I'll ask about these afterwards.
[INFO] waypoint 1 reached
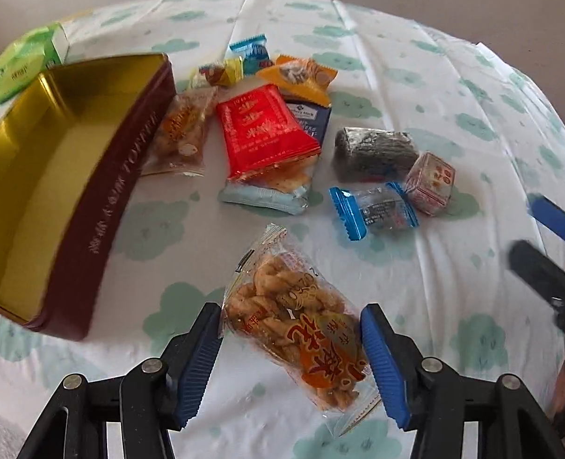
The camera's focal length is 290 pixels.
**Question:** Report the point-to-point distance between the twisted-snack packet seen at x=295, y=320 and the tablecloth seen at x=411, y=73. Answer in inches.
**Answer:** 14.6 inches.

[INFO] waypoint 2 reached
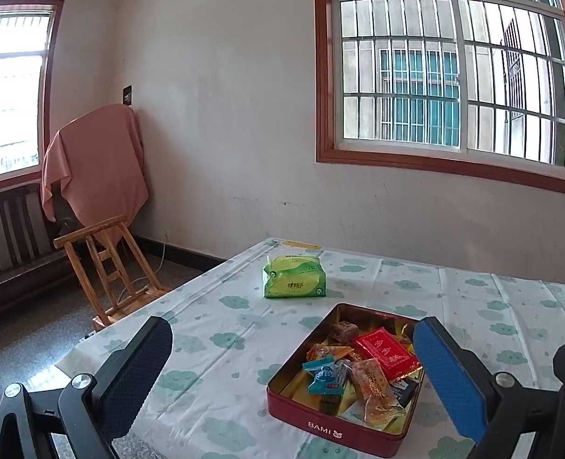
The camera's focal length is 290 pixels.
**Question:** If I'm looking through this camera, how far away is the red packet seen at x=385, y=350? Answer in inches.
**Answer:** 15.1 inches.

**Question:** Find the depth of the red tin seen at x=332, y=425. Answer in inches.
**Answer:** 10.3 inches.

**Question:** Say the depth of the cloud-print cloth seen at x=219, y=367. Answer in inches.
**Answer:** 15.9 inches.

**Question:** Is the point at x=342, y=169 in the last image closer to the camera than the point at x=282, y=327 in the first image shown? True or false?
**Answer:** False.

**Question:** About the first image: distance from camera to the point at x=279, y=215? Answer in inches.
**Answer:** 7.9 inches.

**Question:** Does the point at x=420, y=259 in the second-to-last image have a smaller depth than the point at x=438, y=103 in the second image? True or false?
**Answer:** True.

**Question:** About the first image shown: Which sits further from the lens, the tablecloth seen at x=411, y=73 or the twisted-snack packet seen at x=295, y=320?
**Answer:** The tablecloth.

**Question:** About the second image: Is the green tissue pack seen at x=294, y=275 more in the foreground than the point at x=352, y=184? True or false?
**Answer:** True.

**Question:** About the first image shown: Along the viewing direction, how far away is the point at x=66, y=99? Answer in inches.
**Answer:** 9.5 inches.

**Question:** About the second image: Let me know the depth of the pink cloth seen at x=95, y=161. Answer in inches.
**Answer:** 71.6 inches.

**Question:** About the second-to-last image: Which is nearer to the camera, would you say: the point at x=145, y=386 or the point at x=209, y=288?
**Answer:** The point at x=145, y=386.

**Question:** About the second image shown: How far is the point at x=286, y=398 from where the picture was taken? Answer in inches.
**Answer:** 11.5 inches.

